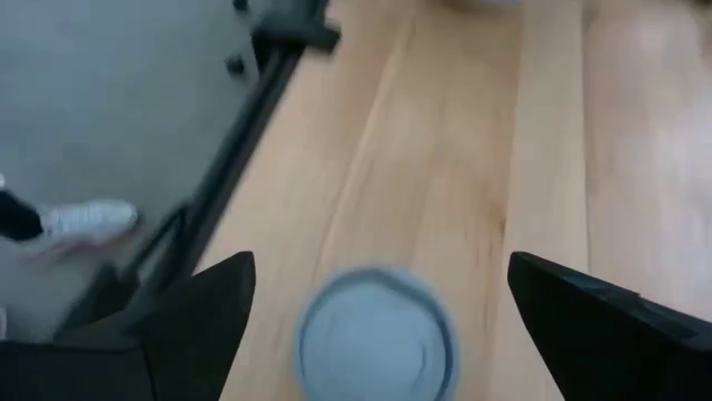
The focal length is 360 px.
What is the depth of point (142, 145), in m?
1.19
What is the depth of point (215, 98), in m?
1.30
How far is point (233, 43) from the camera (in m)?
1.44
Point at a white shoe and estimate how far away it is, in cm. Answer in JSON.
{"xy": [85, 224], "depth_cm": 97.2}
